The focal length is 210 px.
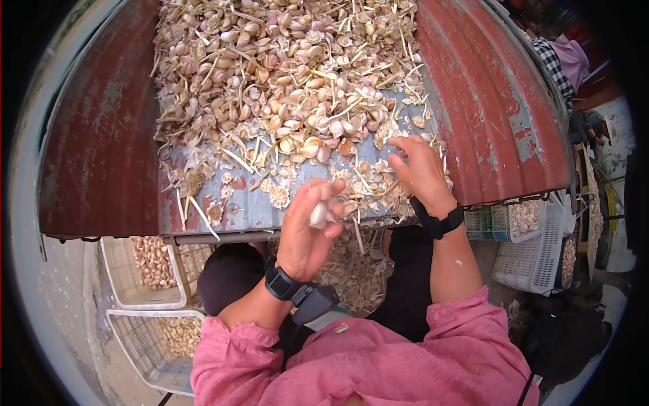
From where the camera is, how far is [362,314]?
724 mm

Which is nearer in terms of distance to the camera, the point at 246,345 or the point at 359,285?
the point at 246,345

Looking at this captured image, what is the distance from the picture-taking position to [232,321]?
0.761 ft

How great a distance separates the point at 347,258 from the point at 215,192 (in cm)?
50.7

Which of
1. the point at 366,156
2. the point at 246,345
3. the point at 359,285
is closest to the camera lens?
the point at 246,345

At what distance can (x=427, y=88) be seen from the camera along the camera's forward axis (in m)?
0.378

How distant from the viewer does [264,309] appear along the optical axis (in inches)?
9.17

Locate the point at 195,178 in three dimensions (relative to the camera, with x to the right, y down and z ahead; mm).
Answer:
(-221, -42, 305)

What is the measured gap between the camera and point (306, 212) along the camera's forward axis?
0.232 metres

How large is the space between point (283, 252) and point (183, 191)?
23.3cm

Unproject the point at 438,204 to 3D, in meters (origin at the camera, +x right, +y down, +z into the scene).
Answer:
(0.149, 0.002, 0.244)

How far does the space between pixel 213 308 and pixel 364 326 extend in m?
0.288

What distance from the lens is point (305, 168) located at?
0.343m

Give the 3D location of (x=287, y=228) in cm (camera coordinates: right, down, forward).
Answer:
(-4.2, 3.0, 23.5)

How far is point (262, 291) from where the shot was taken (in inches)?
9.58

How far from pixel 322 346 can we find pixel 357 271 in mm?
415

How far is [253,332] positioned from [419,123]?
1.535ft

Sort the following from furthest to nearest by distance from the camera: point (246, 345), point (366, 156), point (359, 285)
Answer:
point (359, 285) > point (366, 156) > point (246, 345)

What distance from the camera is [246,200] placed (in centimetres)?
32.6

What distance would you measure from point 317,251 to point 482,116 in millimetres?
340

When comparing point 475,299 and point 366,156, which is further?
point 366,156

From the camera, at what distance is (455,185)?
34.8 centimetres
